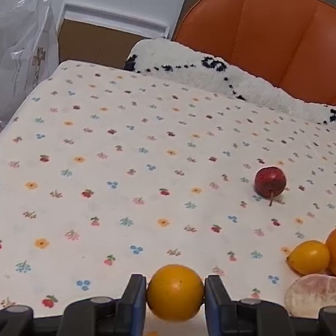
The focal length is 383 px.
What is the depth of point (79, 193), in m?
0.243
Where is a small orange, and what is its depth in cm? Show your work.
Location: (176, 292)
Endpoints: (175, 264), (175, 321)
Size in pixels = 321 - 264 = 57 px
True size ~ 2.3 cm
Depth = focal length * true size / size in pixels = 383 * 2.3 / 57 = 15.5 cm
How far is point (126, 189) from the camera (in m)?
0.262
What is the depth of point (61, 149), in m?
0.274
